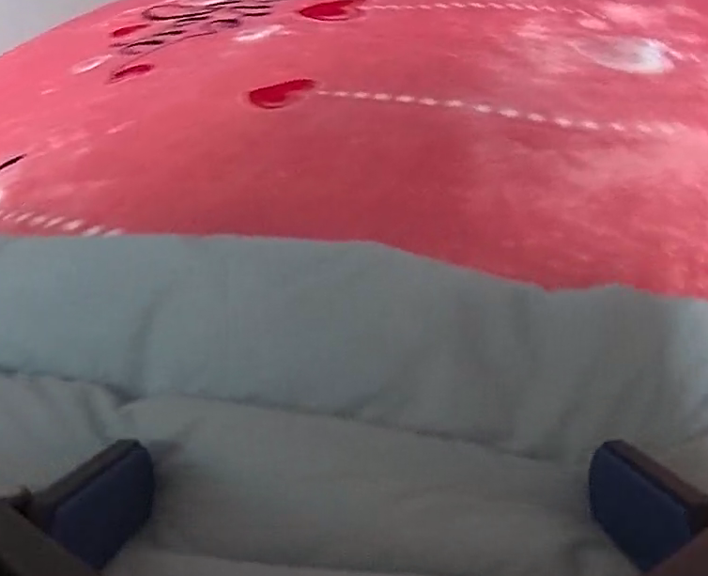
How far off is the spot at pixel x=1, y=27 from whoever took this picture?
167.6 centimetres
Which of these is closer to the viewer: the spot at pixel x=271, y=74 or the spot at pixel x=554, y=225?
the spot at pixel x=554, y=225
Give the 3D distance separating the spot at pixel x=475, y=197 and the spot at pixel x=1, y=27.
183.0 centimetres
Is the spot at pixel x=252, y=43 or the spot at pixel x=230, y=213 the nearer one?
the spot at pixel x=230, y=213
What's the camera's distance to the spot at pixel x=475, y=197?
33.0 centimetres
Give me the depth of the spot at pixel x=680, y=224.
29.1 centimetres
